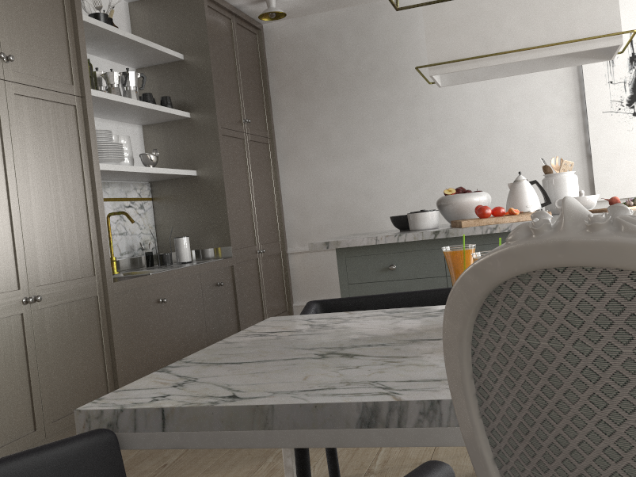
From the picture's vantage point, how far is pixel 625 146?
4686mm

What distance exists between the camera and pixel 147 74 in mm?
4552

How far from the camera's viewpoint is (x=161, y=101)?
435cm

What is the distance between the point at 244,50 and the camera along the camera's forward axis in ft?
16.6

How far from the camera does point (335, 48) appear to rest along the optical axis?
5254 millimetres

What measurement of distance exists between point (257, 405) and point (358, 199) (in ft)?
14.2

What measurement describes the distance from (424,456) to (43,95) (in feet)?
6.69

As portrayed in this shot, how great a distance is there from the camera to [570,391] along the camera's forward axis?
514mm

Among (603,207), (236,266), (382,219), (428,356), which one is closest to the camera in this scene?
(428,356)

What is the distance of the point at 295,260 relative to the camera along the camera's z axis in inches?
214

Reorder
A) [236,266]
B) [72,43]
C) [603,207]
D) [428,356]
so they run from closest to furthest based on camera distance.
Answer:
[428,356] → [72,43] → [236,266] → [603,207]

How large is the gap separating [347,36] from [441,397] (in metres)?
4.62

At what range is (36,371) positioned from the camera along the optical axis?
2.68m

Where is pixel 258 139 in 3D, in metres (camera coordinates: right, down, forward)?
(-0.44, -0.72, 5.15)

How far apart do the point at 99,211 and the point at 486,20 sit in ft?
6.71

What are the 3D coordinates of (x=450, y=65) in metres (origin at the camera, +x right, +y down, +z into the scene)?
(0.66, -0.86, 3.47)

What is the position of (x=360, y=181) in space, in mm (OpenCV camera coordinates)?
(321, -425, 5258)

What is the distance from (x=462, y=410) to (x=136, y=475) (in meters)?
2.13

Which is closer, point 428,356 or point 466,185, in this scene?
point 428,356

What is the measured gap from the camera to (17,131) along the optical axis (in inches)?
106

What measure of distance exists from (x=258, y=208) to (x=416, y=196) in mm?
1156

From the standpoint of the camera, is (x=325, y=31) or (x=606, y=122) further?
(x=325, y=31)

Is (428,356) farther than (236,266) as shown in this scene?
No
